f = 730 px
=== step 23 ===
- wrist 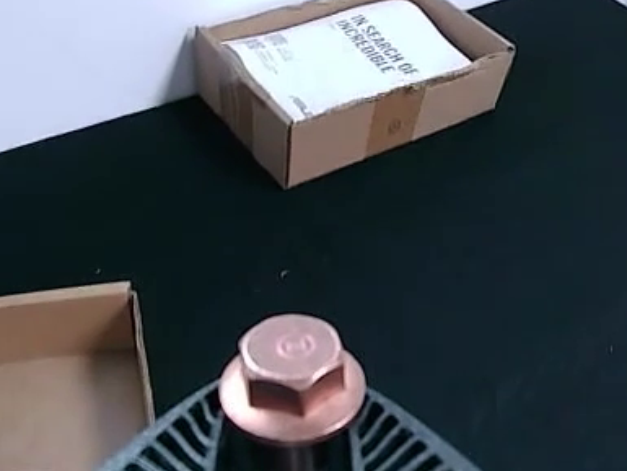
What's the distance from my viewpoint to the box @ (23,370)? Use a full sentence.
In camera coordinates, the box @ (23,370) has a depth of 398 mm.
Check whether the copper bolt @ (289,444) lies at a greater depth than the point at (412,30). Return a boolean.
false
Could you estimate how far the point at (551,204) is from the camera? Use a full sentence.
Along the camera's viewing axis, the point at (551,204) is 510 mm out.
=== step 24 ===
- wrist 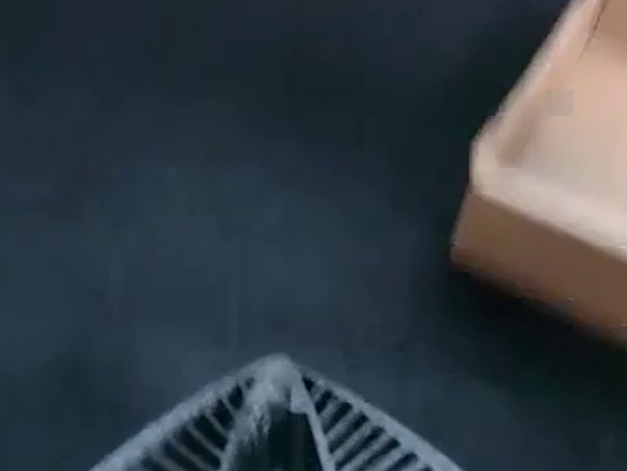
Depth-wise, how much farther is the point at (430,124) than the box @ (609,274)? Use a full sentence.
The front-to-back separation from the box @ (609,274) back to the point at (430,124) is 73 mm.
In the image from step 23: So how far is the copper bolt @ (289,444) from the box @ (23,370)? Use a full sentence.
The box @ (23,370) lies at a distance from the copper bolt @ (289,444) of about 326 mm.
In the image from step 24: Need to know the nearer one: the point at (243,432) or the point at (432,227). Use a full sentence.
Comparing the point at (243,432) and the point at (432,227), the smaller distance from the camera belongs to the point at (243,432).
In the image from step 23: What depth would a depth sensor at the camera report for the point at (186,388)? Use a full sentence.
The distance between the lens and the point at (186,388) is 395 mm.
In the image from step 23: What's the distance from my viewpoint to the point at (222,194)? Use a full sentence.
As far as I can tell, the point at (222,194) is 505 mm from the camera.
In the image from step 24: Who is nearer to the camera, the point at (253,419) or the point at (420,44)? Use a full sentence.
In the depth comparison of the point at (253,419) and the point at (420,44), the closer one is the point at (253,419).
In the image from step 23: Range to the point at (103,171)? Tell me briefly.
The point at (103,171) is at a depth of 515 mm.
